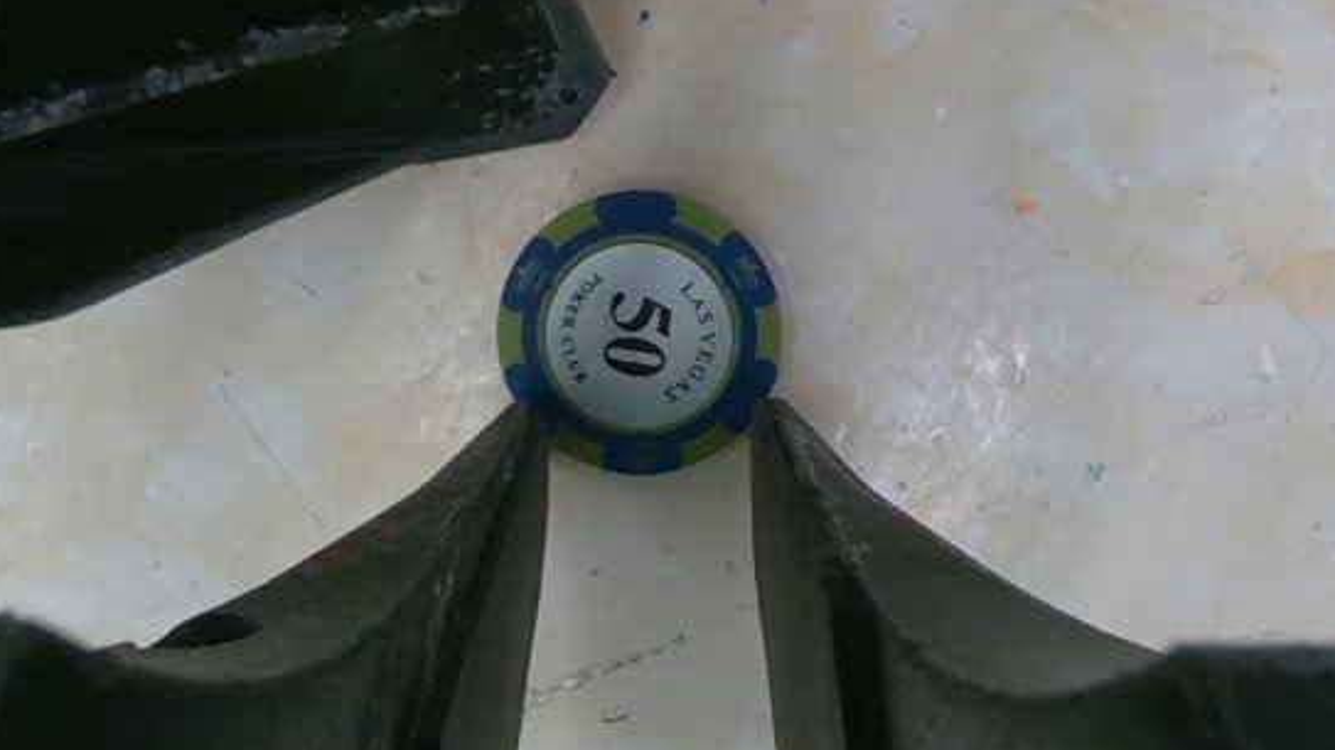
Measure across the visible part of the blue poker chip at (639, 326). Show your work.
Physical size ≈ 3.9 cm
Opposite edges: (547, 224), (736, 435)
Size in the image = √((736 − 547)² + (435 − 224)²) = 283 px
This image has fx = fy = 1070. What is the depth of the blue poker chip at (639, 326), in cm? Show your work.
Depth = focal length × physical size / size in the image = 1070 × 3.9 / 283 = 14.7 cm
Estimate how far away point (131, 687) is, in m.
0.039
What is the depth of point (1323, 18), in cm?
14.5
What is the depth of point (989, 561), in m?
0.153
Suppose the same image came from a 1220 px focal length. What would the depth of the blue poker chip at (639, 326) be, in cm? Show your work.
Depth = focal length × physical size / size in the image = 1220 × 3.9 / 283 = 16.8 cm
